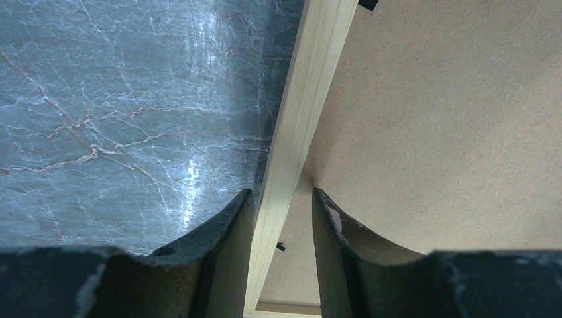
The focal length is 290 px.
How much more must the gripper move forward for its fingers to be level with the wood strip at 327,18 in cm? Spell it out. two centimetres
